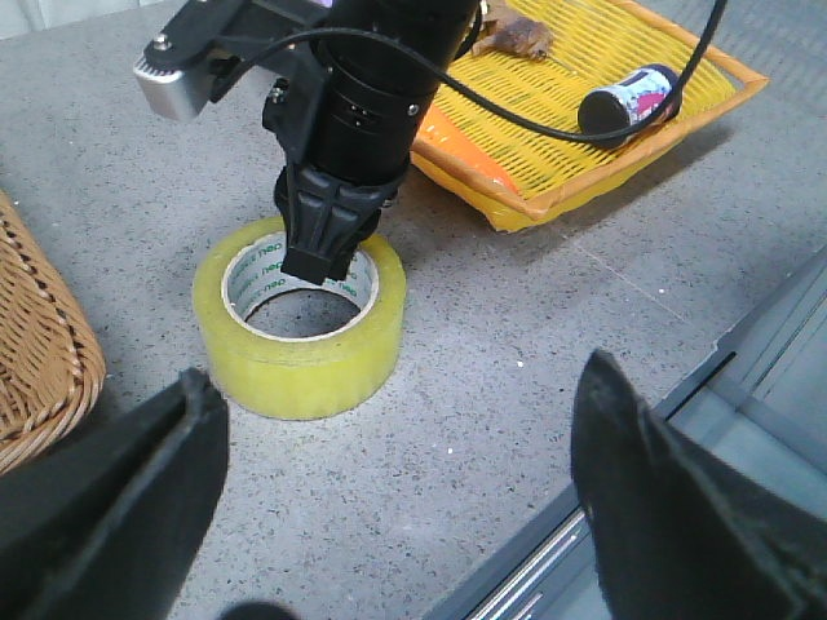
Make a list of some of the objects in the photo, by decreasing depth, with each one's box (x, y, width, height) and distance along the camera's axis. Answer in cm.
1. brown toy animal: [472, 0, 81, 61], 59.6 cm
2. yellow tray: [412, 0, 357, 231], 58.6 cm
3. dark labeled bottle: [578, 63, 104, 86], 48.3 cm
4. orange plastic object: [419, 105, 99, 87], 46.7 cm
5. yellow tape roll: [193, 218, 213, 202], 30.9 cm
6. brown wicker basket: [0, 191, 105, 283], 29.5 cm

